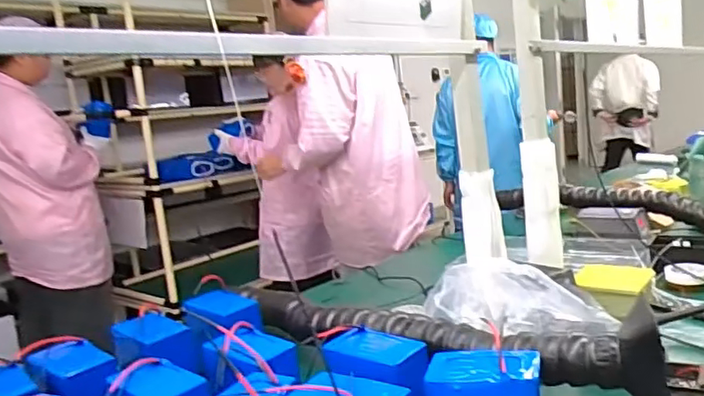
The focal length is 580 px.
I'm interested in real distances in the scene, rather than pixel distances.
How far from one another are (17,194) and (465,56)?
2.064 metres

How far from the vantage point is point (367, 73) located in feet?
6.586

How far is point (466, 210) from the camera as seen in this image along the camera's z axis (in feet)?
3.526

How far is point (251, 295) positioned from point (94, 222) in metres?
1.491

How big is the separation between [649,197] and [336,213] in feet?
3.534

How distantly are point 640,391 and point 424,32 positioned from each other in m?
0.612

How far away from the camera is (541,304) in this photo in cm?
86.5

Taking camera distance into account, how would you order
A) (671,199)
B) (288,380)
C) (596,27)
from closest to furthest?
1. (288,380)
2. (596,27)
3. (671,199)

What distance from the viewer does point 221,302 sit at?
114.2 centimetres

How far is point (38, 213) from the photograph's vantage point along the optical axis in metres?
2.531

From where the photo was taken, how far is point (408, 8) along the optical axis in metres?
0.888

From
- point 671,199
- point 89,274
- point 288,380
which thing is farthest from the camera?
point 89,274

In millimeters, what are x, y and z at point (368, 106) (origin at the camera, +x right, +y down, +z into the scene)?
(66, -320, 2025)

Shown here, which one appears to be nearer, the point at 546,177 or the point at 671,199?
the point at 546,177

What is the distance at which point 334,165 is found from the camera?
2.111 meters

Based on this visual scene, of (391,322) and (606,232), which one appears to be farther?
(606,232)

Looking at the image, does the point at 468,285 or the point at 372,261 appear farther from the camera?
the point at 372,261

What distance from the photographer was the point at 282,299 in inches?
54.21

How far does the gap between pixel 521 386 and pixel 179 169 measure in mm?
2320

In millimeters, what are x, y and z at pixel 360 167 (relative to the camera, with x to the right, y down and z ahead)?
(41, -110, 2065)

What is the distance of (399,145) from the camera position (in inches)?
83.08

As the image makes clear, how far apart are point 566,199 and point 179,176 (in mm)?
1714

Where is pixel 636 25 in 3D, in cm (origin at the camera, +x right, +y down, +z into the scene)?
(76.7, -46.9, 145.2)
